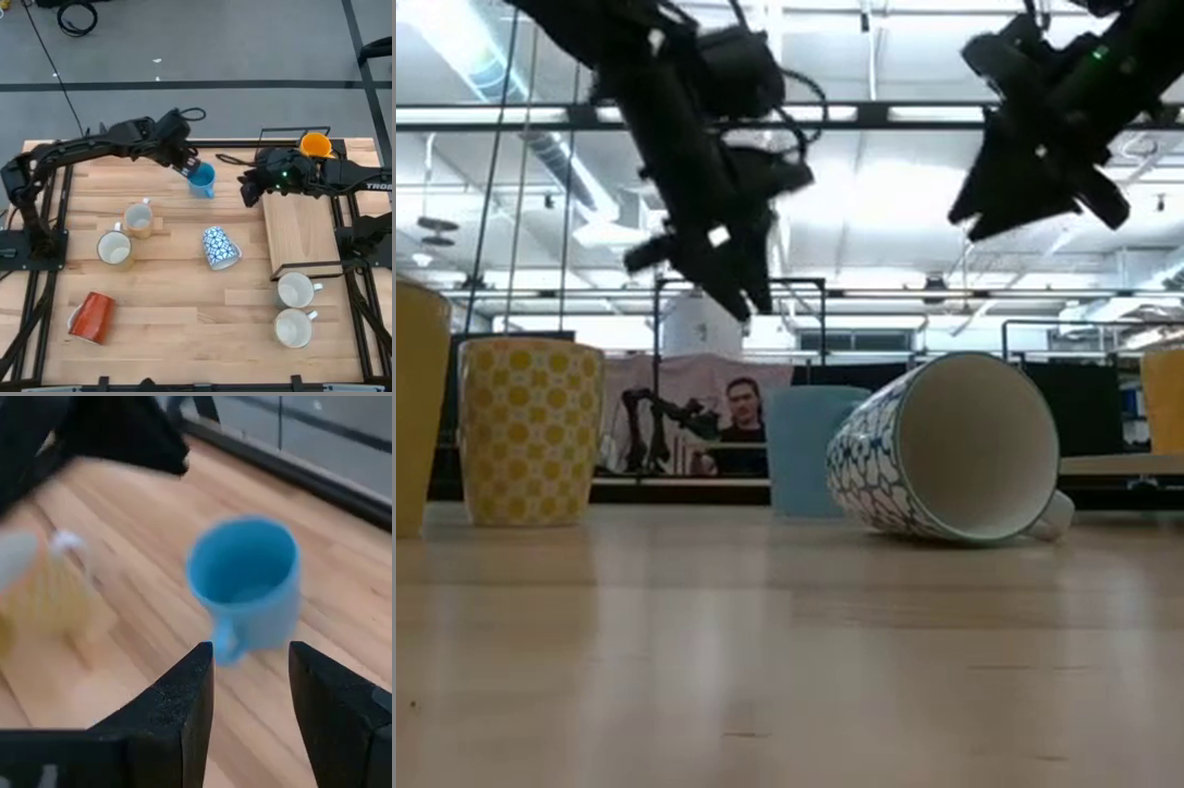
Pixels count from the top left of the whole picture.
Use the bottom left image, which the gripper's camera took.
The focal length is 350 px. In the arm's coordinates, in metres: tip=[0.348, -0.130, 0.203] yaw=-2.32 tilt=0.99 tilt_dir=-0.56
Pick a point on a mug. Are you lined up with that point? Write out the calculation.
Mug: pixel (244, 575)
Going straight down, the gripper lands at: (309, 762)
Offset right in the image ≈ -0.037 m
Offset up in the image ≈ 0.161 m
Image right, in the arm's axes = (cos(yaw), sin(yaw)) = (cos(-2.32), sin(-2.32)) = (-0.681, -0.732)
Image up, in the arm's axes = (-sin(yaw), cos(yaw)) = (0.732, -0.681)
Move = offset right · image right + offset up · image up = -0.037 · (-0.681, -0.732) + 0.161 · (0.732, -0.681) = (0.143, -0.083) m
Goal = tip + move = (0.348, -0.130) + (0.143, -0.083) = (0.491, -0.213) m
Distance to move = √(0.143² + (-0.083)²) = 0.165 m
Lined up (within 0.02 m)? 0.165 ≥ 0.02, so no
